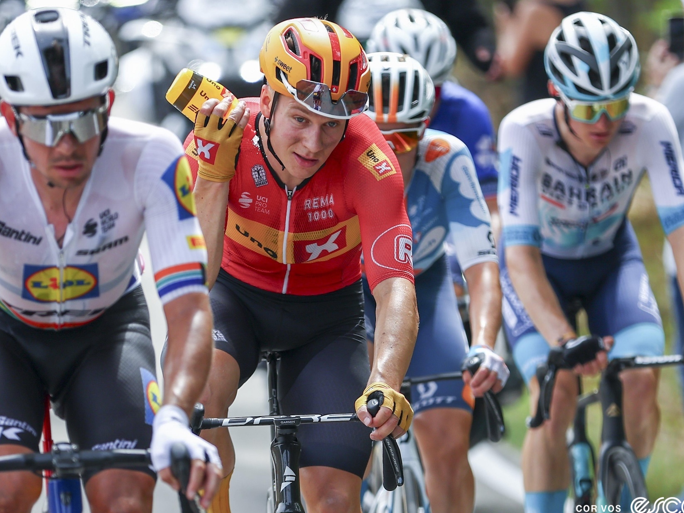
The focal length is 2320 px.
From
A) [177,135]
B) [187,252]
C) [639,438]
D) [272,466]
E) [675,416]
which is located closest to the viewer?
[187,252]

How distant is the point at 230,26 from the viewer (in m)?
25.3

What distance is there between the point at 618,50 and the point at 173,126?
13813mm

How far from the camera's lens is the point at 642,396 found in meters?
10.9

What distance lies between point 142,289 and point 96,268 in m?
1.03

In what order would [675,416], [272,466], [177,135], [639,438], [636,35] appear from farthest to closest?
[636,35], [177,135], [675,416], [639,438], [272,466]

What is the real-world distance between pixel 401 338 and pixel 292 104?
1055 mm

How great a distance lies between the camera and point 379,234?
8.62m

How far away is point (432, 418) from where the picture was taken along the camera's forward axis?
10.7 metres

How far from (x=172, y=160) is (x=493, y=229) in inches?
258

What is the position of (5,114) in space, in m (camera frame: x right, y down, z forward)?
(-1.05, -0.44, 7.23)

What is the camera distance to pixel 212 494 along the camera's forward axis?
6387 mm

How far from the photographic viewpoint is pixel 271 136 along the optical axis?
29.4 ft

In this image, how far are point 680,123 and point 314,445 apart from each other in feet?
21.6

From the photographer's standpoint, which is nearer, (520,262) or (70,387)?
(70,387)

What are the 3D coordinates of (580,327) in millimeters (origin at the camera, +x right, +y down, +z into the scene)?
(2352, 695, 22809)

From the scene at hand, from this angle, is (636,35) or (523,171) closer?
(523,171)

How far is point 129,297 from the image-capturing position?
8.56 meters

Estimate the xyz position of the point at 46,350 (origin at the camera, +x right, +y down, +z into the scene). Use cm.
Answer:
(-103, 33, 807)

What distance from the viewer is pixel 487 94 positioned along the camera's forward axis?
31794mm

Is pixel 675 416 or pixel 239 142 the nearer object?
pixel 239 142

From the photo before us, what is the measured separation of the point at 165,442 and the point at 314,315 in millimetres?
2955

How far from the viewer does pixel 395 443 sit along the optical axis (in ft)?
24.8
